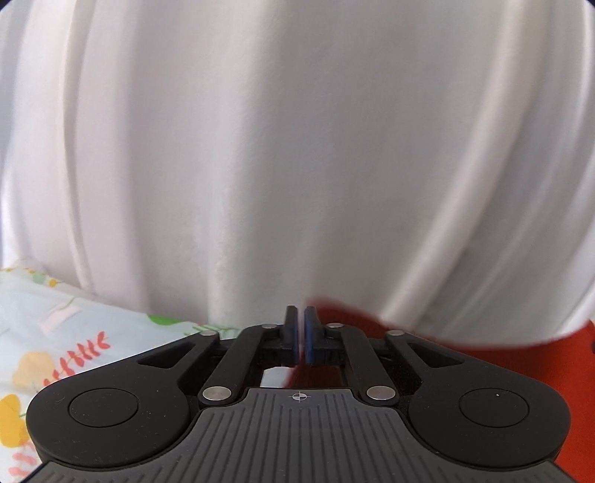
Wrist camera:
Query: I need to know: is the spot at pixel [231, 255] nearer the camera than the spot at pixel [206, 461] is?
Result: no
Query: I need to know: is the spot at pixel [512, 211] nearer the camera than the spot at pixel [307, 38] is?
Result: no
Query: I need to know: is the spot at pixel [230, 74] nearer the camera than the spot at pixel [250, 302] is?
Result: yes
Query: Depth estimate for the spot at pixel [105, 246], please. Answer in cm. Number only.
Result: 28.4
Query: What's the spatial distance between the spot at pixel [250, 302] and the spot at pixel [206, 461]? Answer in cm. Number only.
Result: 28.2
